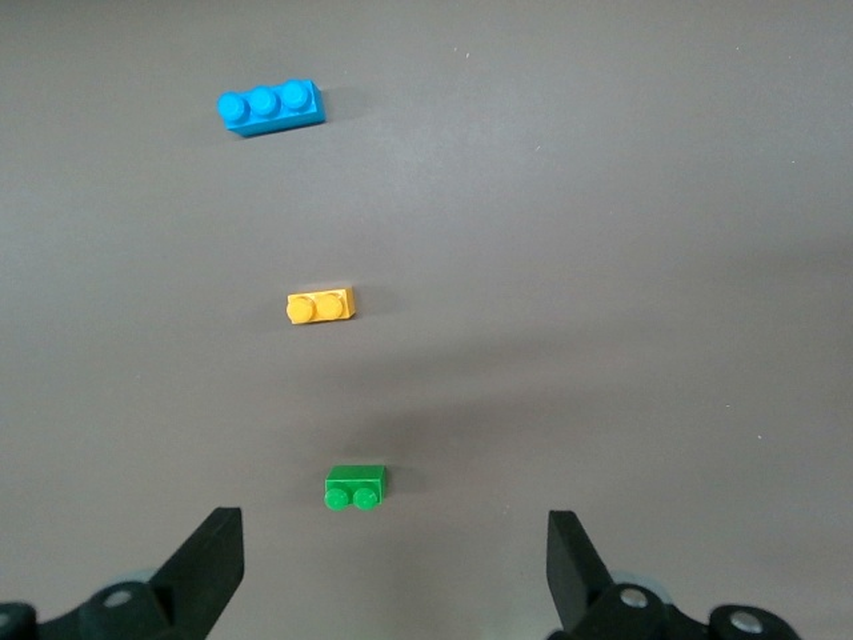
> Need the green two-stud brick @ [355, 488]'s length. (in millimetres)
68mm
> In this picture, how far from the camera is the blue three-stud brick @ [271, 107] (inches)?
19.8in
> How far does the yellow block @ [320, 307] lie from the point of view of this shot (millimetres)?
537mm
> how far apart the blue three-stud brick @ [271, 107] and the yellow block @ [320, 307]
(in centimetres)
20.2cm
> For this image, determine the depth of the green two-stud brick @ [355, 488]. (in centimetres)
57.6cm
